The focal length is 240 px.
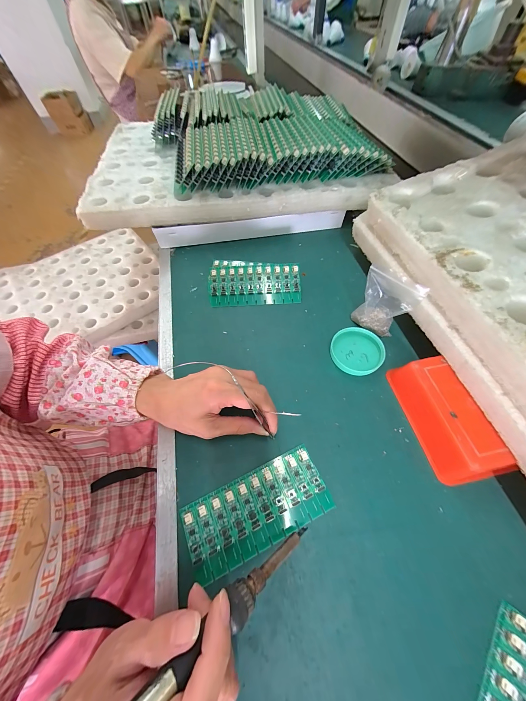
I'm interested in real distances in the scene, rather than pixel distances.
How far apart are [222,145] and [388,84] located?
89.8 centimetres

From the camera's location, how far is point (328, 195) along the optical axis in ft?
1.311

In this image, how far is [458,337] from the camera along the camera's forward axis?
24.4 cm

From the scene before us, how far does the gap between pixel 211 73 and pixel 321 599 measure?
1.657 meters

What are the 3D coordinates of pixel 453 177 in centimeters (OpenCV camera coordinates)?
(26.0, -23.6, 32.3)

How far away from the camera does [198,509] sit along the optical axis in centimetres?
23.0

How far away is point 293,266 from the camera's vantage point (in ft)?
1.207

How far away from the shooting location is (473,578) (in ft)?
0.667

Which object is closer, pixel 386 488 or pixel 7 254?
pixel 386 488

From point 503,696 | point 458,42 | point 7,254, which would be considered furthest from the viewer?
point 7,254

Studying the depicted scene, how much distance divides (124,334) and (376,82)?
125.5 centimetres

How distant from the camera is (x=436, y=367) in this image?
0.261 m

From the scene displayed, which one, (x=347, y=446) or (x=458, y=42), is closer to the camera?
(x=347, y=446)

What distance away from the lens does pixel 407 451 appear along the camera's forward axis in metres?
0.255

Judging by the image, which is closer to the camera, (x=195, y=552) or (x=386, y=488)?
(x=195, y=552)

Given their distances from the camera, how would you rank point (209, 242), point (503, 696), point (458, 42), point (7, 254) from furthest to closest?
point (7, 254)
point (458, 42)
point (209, 242)
point (503, 696)

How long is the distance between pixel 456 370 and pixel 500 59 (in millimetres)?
1167

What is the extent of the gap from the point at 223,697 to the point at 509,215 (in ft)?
1.576

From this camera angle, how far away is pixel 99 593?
27.3cm

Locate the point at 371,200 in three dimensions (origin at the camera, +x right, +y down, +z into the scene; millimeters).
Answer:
(156, -216, 340)

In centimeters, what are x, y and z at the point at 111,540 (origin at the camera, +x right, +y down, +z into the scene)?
(-19.4, 24.3, 30.3)

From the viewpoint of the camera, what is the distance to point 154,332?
0.602 m
